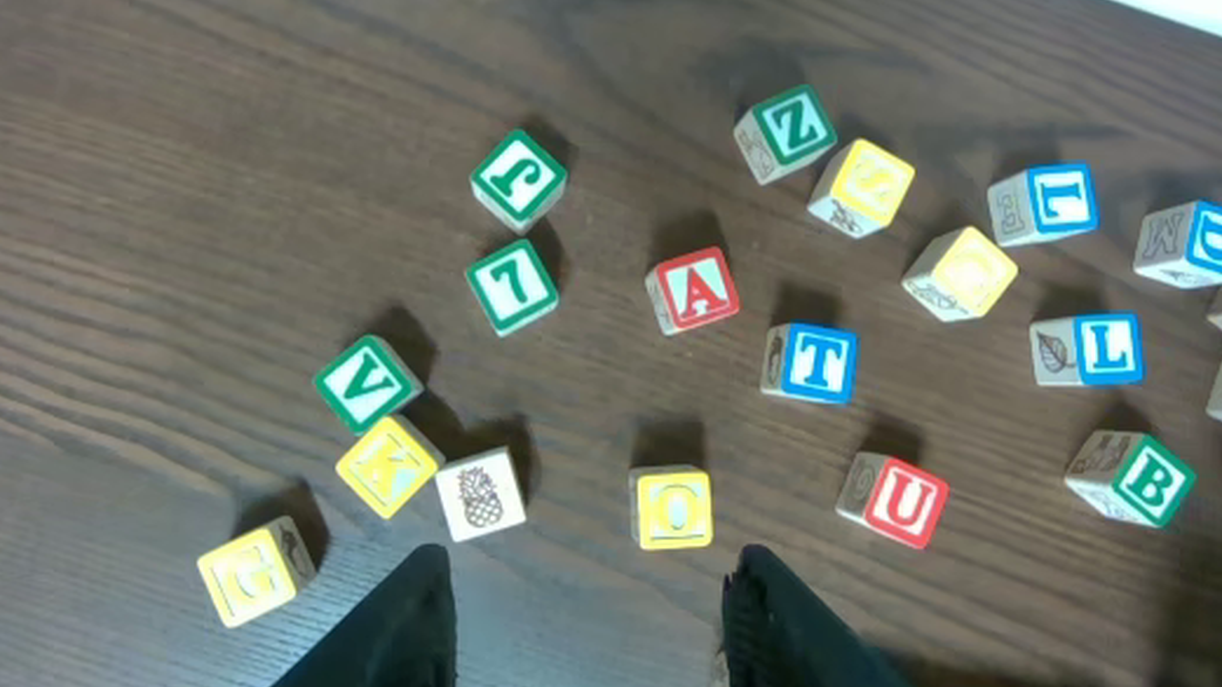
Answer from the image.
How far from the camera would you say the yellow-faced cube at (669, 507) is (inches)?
12.3 in

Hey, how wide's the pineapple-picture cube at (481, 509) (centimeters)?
3.0 cm

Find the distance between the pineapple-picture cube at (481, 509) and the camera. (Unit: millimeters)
306 mm

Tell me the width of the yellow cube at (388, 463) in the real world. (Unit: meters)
0.033 m

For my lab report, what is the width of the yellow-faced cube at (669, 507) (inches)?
1.3 in

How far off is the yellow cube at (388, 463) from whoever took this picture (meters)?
0.305 m

